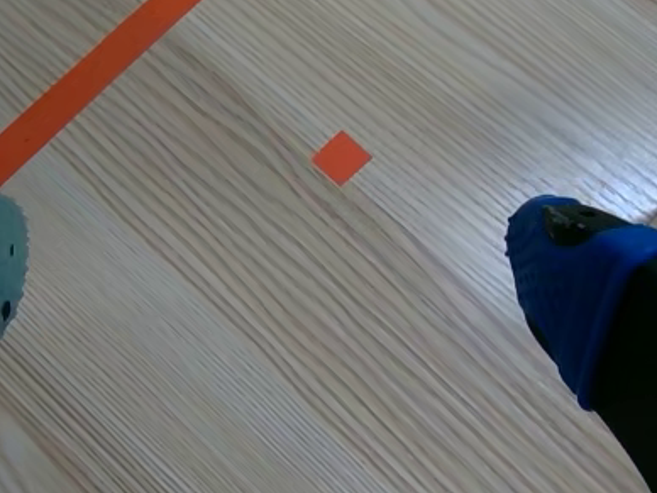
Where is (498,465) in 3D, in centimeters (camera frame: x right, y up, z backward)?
(6.7, -8.6, -26.7)

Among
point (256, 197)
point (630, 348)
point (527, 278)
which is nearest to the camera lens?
point (630, 348)

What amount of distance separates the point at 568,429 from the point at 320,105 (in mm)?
173

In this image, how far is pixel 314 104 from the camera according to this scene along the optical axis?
0.990ft

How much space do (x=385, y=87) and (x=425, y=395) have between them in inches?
5.41

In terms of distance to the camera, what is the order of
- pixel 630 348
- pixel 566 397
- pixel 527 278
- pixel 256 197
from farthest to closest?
1. pixel 256 197
2. pixel 566 397
3. pixel 527 278
4. pixel 630 348

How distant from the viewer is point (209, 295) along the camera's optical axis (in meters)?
0.285

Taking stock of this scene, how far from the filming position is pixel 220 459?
0.271 m

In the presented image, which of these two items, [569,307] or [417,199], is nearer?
[569,307]

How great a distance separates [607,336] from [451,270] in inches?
7.50

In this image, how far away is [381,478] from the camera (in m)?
0.268

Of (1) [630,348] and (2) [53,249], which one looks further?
(2) [53,249]

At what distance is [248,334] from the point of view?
0.923ft

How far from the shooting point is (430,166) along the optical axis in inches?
11.57

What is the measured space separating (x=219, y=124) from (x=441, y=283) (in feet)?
0.402

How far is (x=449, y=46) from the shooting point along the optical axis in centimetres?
30.5

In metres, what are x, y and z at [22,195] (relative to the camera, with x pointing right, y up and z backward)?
(-0.138, 0.023, -0.297)

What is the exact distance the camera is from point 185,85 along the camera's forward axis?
1.002 ft

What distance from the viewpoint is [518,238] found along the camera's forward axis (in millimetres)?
110

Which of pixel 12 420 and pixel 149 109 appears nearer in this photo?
pixel 12 420

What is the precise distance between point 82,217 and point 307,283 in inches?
4.13

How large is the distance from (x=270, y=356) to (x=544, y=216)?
19.4 centimetres

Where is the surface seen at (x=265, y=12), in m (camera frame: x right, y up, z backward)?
(-0.031, 0.113, -0.312)
